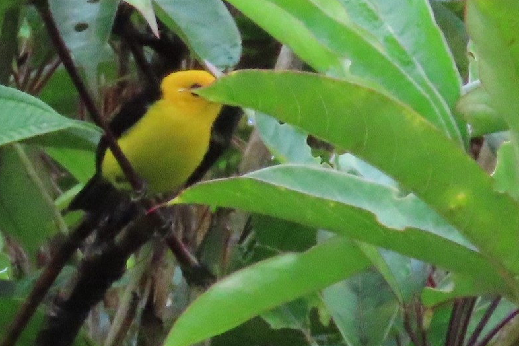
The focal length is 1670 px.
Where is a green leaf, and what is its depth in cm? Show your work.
Position in the image: (350, 212)
Edge pixels: (183, 191), (500, 276)
Size in the image = √((500 − 183)² + (276 − 191)²) = 328 px
Physical size ≈ 19.4 cm
Depth = focal length × physical size / size in the image = 1670 × 19.4 / 328 = 98.8 cm
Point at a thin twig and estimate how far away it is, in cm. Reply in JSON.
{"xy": [34, 302], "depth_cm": 135.0}
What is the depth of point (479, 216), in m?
0.974
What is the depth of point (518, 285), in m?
0.997
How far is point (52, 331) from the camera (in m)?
1.376
